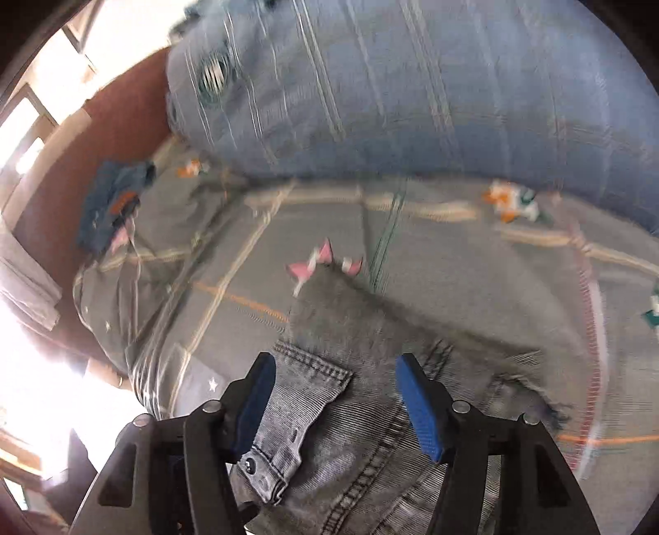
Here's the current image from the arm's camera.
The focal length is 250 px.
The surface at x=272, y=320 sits thirty centimetres from the camera.
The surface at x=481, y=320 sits twenty-one centimetres from the camera.
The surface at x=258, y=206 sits forty-five centimetres from the camera.
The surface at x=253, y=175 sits forty-nine centimetres from the camera.
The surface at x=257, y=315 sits thirty-two centimetres from the camera.
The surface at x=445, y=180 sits thirty-two centimetres from the camera.
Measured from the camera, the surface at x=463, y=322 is twenty-two centimetres away.
